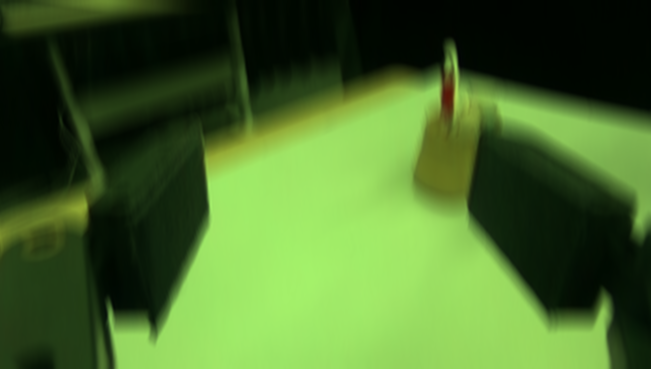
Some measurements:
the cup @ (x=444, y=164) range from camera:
0.396 meters
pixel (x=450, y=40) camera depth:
1.315 meters
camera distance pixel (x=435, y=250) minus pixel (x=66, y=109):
-1.306 meters
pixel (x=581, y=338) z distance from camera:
0.282 meters
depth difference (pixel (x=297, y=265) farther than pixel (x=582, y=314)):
0.266 meters
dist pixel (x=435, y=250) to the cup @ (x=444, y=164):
0.087 meters
